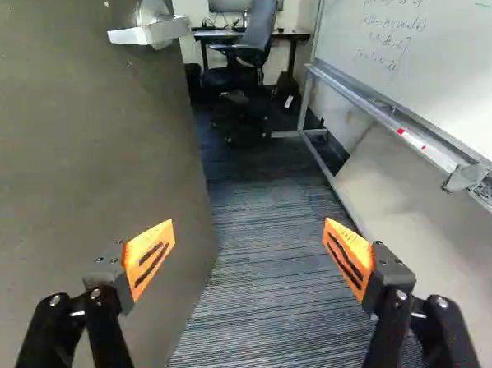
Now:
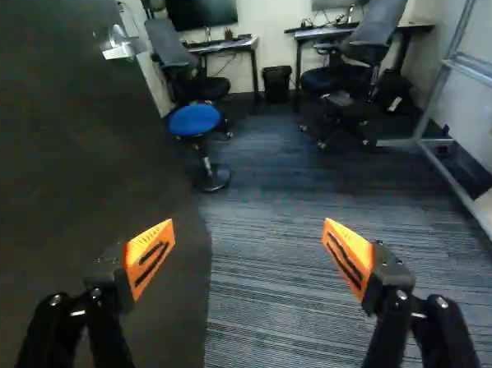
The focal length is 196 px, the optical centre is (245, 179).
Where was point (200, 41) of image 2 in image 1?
hidden
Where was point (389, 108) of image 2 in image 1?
[285, 105]
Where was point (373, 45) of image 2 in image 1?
[254, 49]
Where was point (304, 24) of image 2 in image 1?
[204, 24]
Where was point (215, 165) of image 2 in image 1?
hidden
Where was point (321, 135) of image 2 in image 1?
[227, 130]
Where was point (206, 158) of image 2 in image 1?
hidden
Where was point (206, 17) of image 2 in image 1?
hidden
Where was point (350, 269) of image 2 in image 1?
on the gripper
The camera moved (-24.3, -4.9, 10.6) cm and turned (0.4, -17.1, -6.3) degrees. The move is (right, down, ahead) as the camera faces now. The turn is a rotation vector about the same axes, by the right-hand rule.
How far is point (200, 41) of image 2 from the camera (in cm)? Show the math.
In image 1: hidden, so can't triangulate
Estimated depth ≈ 255.5 cm
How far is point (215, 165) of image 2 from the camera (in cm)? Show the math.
In image 1: hidden, so can't triangulate
Estimated depth ≈ 161.8 cm
